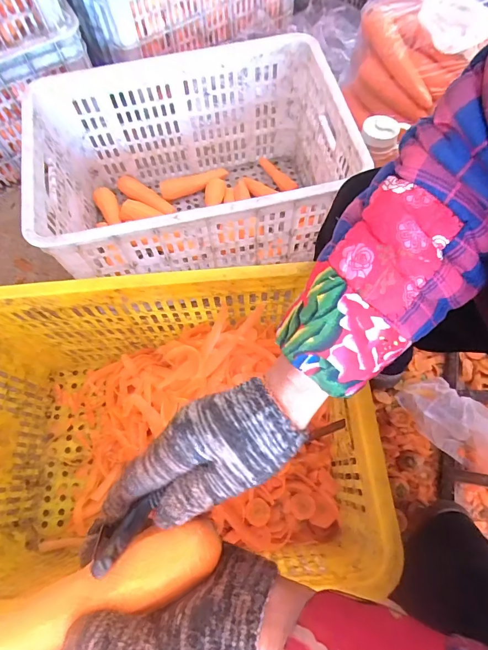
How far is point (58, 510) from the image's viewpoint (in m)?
0.632

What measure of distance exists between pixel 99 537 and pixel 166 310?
1.075 ft

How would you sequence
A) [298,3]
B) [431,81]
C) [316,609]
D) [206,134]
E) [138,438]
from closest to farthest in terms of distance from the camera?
[316,609]
[138,438]
[431,81]
[206,134]
[298,3]

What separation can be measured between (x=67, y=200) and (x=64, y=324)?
271 millimetres

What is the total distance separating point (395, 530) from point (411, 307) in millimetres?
243

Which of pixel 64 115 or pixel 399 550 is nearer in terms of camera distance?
pixel 399 550

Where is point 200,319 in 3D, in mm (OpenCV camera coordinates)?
(-68, -8, 577)

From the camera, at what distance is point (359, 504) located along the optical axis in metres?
0.427

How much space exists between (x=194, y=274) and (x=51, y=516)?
49.8 centimetres

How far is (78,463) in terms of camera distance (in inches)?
25.87

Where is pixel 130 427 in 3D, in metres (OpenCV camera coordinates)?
(-0.191, 0.171, 0.619)

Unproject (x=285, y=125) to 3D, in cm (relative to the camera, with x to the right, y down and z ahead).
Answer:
(9.3, -44.5, 82.5)

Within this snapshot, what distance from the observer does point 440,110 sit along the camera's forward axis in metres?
0.230

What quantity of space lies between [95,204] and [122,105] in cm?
22.0

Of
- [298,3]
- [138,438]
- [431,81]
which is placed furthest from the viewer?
[298,3]

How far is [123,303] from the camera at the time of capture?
1.650ft

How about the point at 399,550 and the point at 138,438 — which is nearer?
the point at 399,550

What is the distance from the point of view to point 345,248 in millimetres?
246

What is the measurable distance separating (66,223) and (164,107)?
0.301 m

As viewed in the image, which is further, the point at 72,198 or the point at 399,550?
the point at 72,198

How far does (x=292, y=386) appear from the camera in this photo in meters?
0.239

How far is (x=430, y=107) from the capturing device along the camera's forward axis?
0.725 metres

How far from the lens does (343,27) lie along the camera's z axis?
916mm
